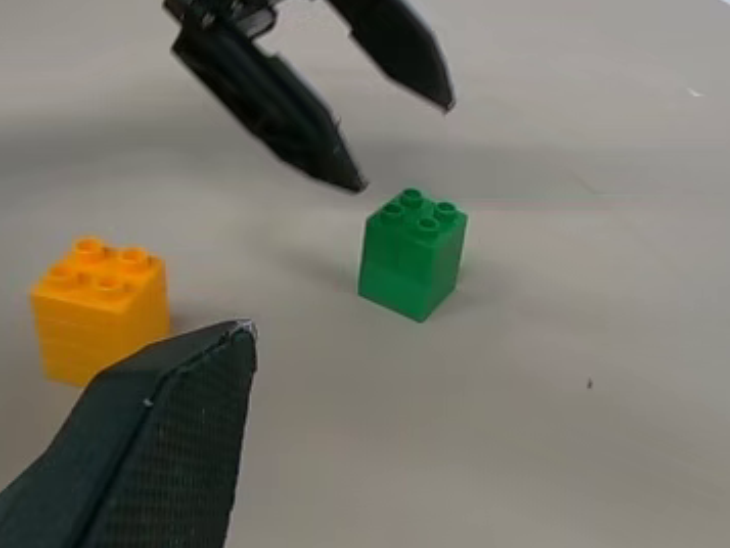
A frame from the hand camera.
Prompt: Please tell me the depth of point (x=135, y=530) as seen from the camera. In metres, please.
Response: Point (x=135, y=530) sits about 0.069 m away.

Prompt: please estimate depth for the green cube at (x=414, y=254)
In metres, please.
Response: 0.296 m.

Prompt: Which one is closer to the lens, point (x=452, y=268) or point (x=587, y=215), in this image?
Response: Point (x=452, y=268), it seems.

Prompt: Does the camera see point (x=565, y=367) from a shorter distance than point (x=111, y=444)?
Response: No

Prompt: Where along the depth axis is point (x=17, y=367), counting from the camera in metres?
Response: I'd estimate 0.274 m.

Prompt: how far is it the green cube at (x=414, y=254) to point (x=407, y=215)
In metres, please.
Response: Approximately 0.017 m.

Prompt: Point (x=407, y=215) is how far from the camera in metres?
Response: Looks like 0.304 m.

